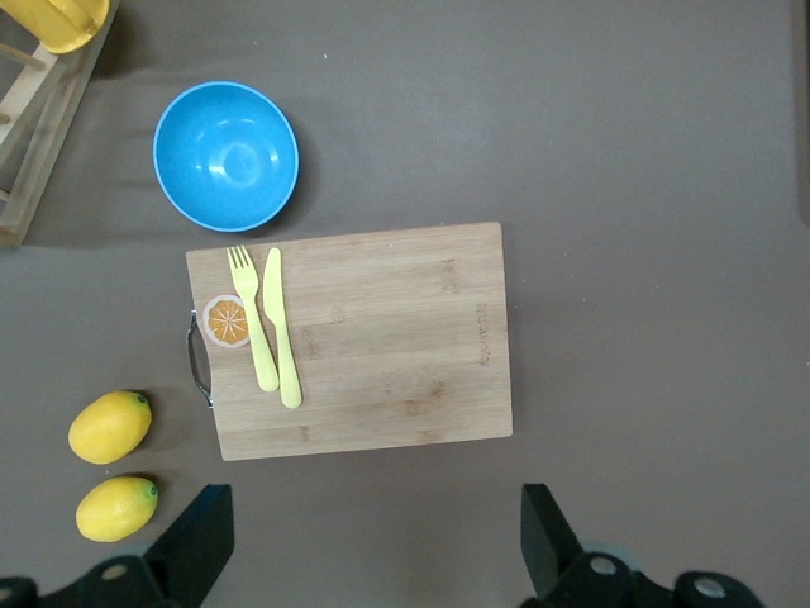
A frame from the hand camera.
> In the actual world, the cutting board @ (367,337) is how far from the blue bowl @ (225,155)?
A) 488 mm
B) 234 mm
B) 234 mm
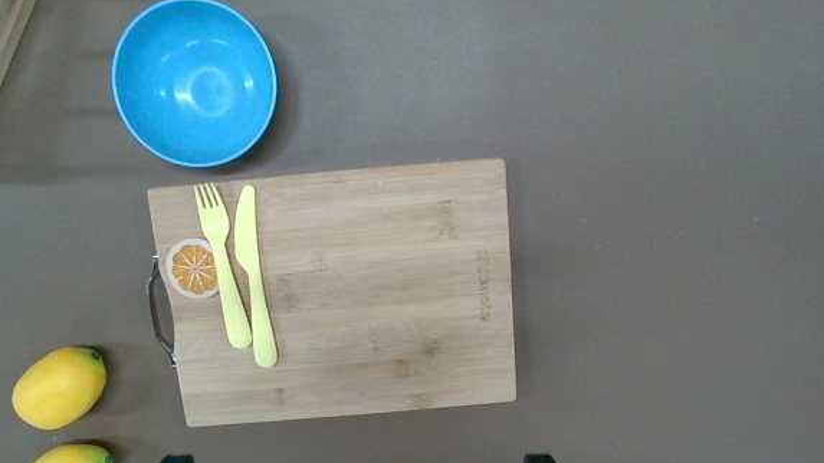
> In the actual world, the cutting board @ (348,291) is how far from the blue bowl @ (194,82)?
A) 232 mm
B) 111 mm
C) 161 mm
A) 232 mm
